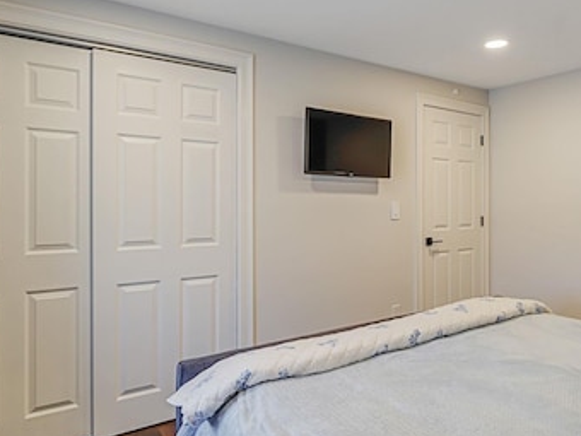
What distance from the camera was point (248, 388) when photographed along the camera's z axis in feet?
5.03

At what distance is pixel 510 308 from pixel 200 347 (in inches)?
70.7

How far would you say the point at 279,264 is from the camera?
9.88 feet

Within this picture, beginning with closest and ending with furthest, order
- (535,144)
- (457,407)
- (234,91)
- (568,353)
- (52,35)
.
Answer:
(457,407) → (568,353) → (52,35) → (234,91) → (535,144)

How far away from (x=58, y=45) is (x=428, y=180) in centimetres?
265

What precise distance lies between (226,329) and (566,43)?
9.35ft

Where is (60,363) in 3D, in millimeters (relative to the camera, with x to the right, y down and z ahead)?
(-1125, 730, 2515)

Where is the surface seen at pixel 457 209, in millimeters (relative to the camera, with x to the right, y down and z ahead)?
(1494, -77, 3805)

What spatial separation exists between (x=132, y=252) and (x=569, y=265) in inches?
124

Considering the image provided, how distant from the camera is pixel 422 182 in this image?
11.8ft

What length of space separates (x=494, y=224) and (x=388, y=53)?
1900mm

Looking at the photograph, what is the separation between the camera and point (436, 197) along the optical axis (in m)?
3.70

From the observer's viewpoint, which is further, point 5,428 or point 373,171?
point 373,171

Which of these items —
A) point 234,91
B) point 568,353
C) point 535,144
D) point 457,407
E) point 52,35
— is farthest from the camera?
point 535,144

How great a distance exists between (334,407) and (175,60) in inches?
84.2

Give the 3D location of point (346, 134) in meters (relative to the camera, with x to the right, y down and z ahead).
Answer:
(0.41, -0.59, 3.14)

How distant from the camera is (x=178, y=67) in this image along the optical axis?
272cm

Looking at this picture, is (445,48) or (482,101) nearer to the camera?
(445,48)

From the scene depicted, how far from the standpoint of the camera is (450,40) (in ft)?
9.10

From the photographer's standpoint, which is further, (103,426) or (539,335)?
(103,426)

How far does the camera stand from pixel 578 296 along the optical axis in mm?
3249

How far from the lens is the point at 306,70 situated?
121 inches

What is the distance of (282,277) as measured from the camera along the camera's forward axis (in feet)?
9.92
